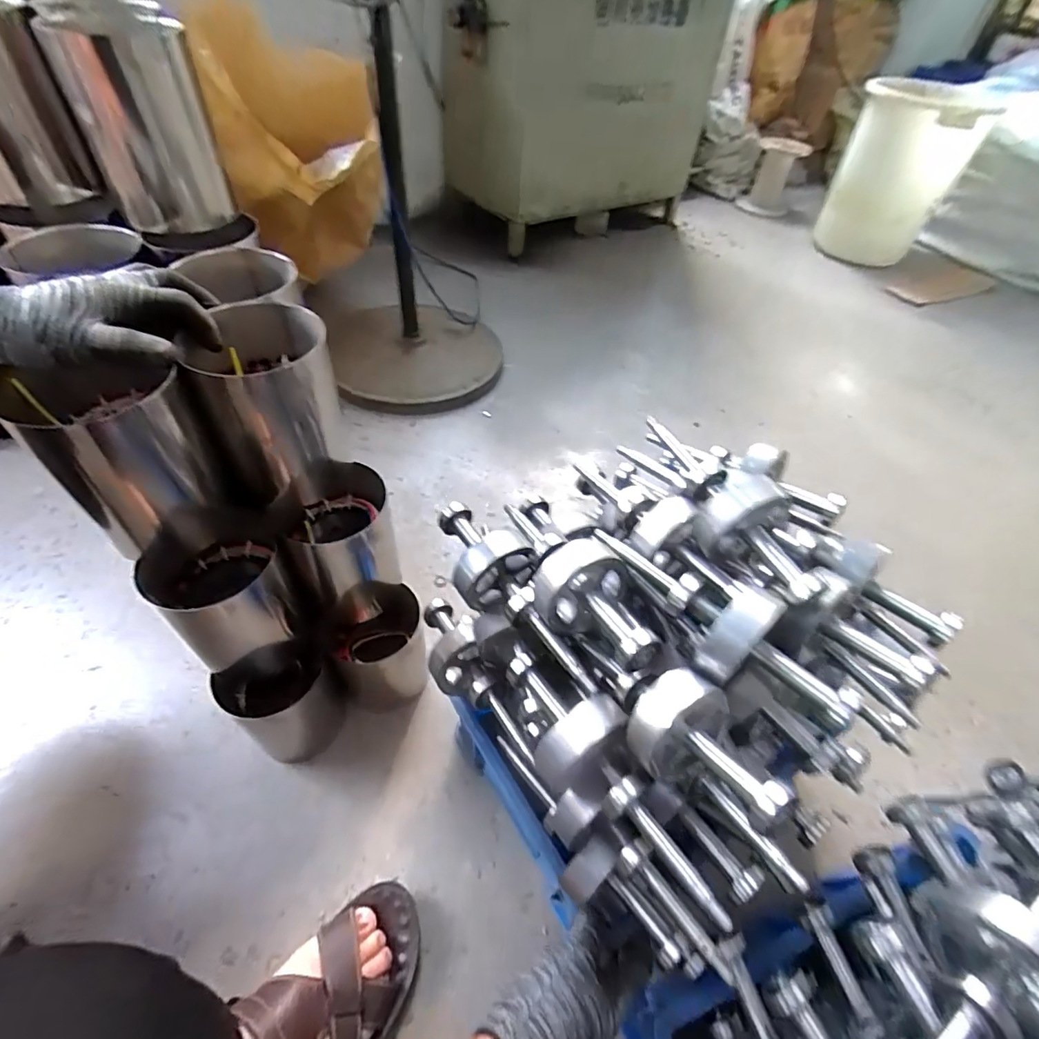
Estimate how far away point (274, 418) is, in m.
0.483
